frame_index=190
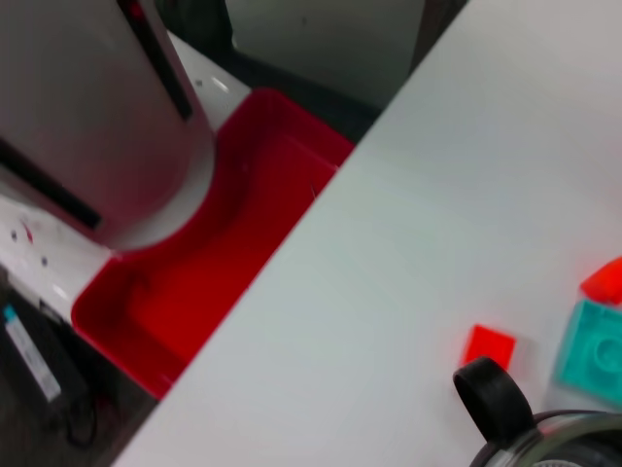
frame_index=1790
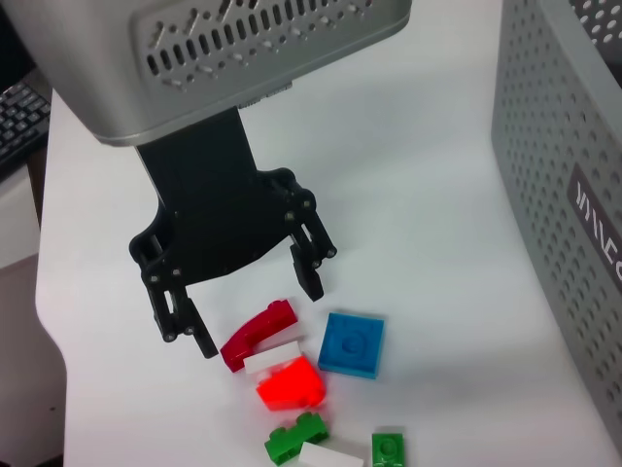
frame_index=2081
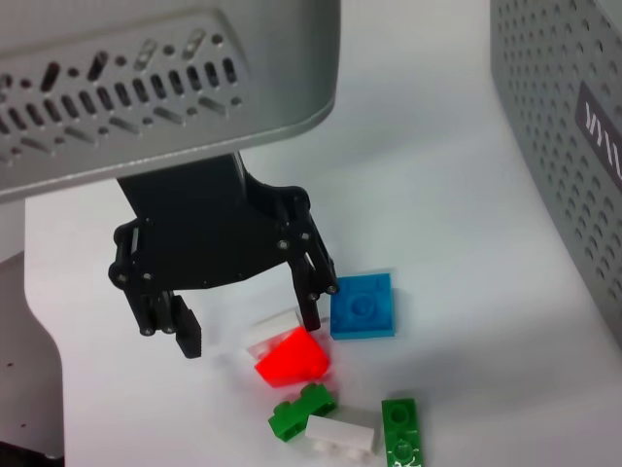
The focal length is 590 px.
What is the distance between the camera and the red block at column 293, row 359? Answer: About 28.9 cm.
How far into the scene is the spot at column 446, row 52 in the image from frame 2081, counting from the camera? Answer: About 37.3 cm.
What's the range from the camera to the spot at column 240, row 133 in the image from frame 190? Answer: About 76.4 cm.
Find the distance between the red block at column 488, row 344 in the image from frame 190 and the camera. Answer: About 21.9 cm.
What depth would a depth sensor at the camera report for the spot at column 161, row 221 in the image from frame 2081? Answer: About 21.1 cm.
